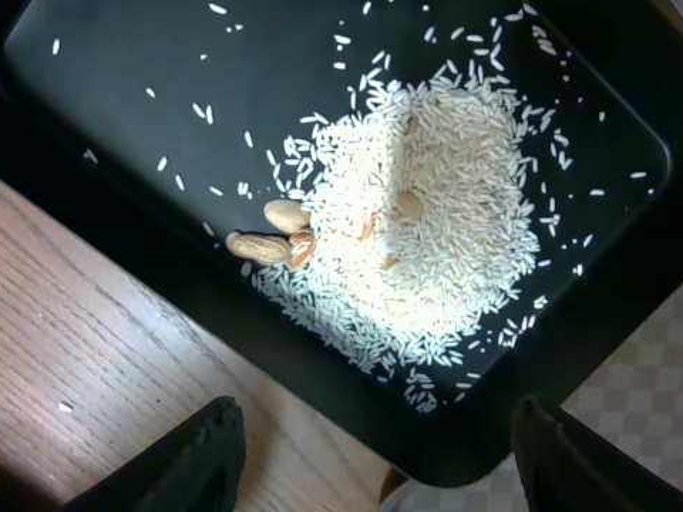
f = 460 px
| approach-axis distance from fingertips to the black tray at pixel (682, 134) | 0.12 metres |
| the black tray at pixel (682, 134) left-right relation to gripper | right |
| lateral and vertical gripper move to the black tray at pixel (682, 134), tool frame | right: 0.13 metres and up: 0.03 metres |
